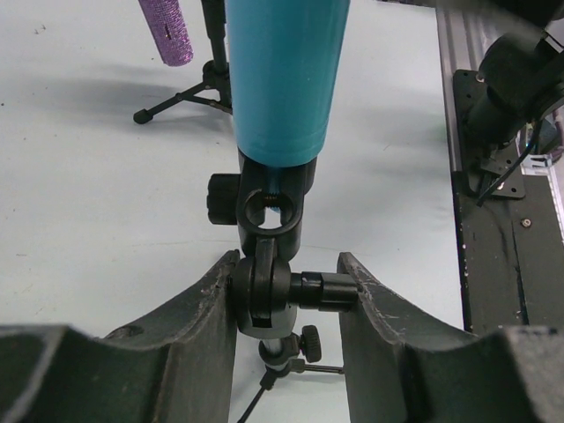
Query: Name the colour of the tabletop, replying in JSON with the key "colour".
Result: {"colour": "white"}
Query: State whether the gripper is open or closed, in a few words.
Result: Closed on a black part
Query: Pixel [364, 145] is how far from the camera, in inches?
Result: Pixel [364, 145] sits about 18.6 in away.
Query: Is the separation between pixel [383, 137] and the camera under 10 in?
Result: No
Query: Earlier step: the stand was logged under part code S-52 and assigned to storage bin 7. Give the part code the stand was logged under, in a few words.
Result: Part code S-52
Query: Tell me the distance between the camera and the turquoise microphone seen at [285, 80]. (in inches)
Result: That's 3.9 in.
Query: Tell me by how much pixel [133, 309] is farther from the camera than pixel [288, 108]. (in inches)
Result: About 10.8 in further away.
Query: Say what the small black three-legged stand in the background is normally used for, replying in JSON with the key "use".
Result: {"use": "holding something upright on a surface"}
